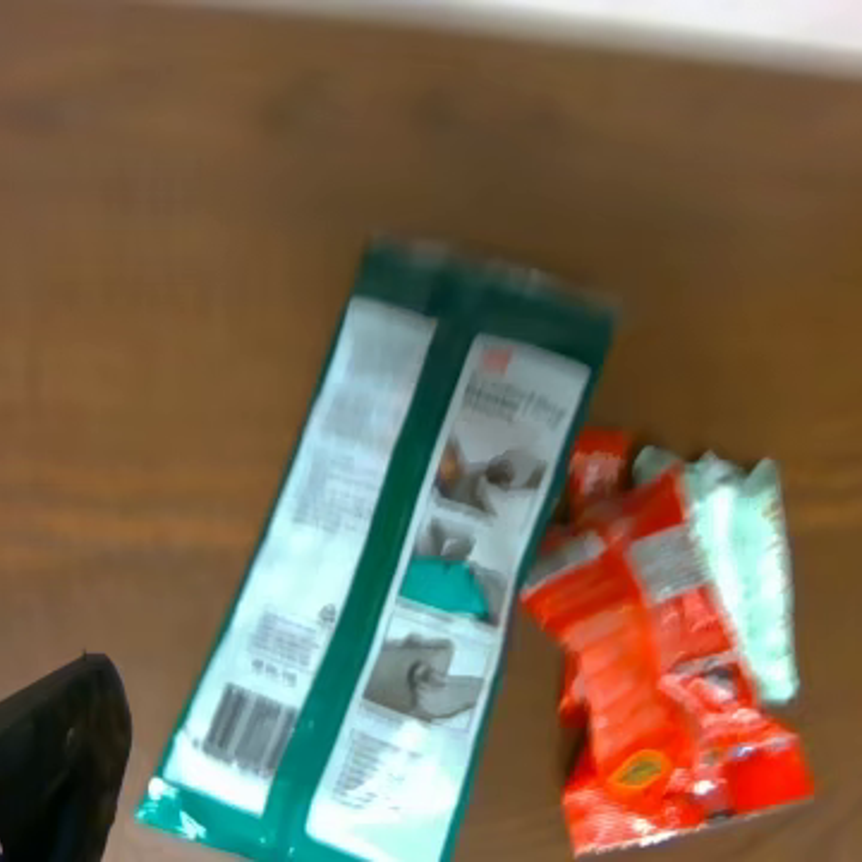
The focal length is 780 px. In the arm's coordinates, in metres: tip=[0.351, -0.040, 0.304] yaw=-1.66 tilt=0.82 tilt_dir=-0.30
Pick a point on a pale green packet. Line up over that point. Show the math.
Pale green packet: at (319, 757)
Spot straight below the gripper: (367, 725)
Error right in the image ≈ -0.020 m
Error up in the image ≈ -0.014 m
Image right, in the arm's axes = (cos(yaw), sin(yaw)) = (cos(-1.66), sin(-1.66)) = (-0.089, -0.996)
Image up, in the arm's axes = (-sin(yaw), cos(yaw)) = (0.996, -0.089)
Move = error right · image right + error up · image up = -0.020 · (-0.089, -0.996) + (-0.014) · (0.996, -0.089) = (-0.012, 0.021) m
New position = tip + move = (0.351, -0.040) + (-0.012, 0.021) = (0.339, -0.019) m
Length of the move = √((-0.012)² + 0.021²) = 0.024 m
Lined up already (within 0.02 m)? 0.024 ≥ 0.02, so no
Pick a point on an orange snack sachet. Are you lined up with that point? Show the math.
Orange snack sachet: at (690, 762)
Spot straight below the gripper: (367, 725)
Error right in the image ≈ 0.149 m
Error up in the image ≈ -0.016 m
Image right, in the arm's axes = (cos(yaw), sin(yaw)) = (cos(-1.66), sin(-1.66)) = (-0.089, -0.996)
Image up, in the arm's axes = (-sin(yaw), cos(yaw)) = (0.996, -0.089)
Move = error right · image right + error up · image up = 0.149 · (-0.089, -0.996) + (-0.016) · (0.996, -0.089) = (-0.029, -0.147) m
New position = tip + move = (0.351, -0.040) + (-0.029, -0.147) = (0.322, -0.187) m
Length of the move = √((-0.029)² + (-0.147)²) = 0.150 m
Lined up (within 0.02 m)? 0.150 ≥ 0.02, so no
